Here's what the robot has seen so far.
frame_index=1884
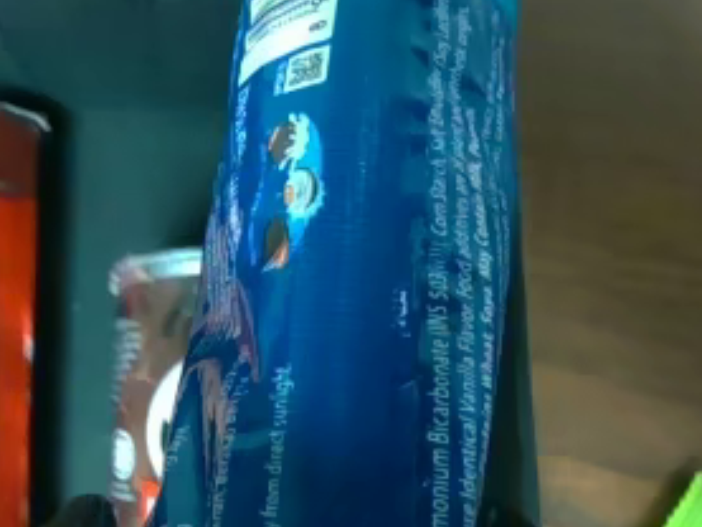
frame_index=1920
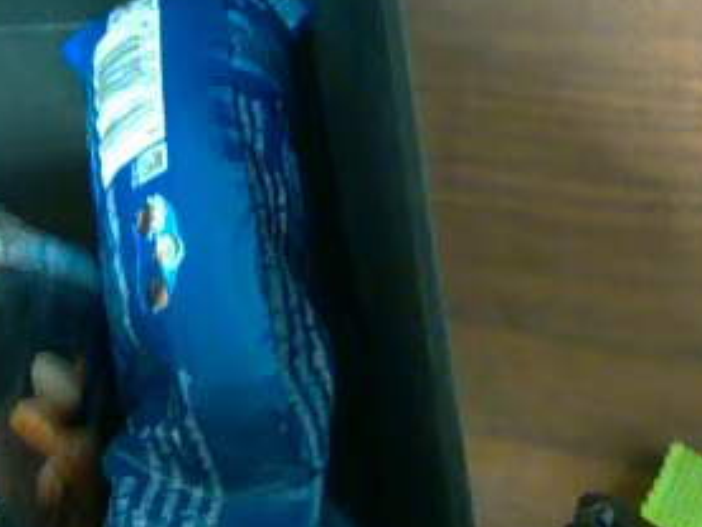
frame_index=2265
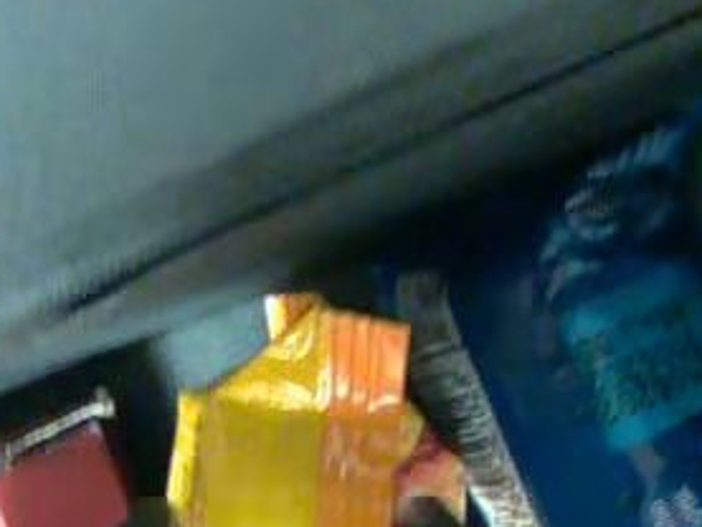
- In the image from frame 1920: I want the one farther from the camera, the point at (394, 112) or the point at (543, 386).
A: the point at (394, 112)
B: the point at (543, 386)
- B: the point at (543, 386)
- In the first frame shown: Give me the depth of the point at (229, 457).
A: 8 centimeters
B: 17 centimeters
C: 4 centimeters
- A: 8 centimeters
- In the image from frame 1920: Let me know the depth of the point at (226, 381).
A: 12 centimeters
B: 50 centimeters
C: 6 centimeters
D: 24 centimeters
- A: 12 centimeters
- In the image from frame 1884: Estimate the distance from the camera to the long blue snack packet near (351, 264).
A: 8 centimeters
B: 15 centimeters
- A: 8 centimeters
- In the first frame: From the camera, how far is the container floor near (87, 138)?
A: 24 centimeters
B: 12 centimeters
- A: 24 centimeters
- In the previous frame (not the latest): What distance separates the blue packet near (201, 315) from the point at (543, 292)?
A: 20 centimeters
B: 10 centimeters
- B: 10 centimeters
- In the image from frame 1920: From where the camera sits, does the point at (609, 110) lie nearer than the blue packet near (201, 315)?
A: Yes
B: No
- B: No
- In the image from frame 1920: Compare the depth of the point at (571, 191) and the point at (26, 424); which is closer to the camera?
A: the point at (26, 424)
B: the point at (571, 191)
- A: the point at (26, 424)
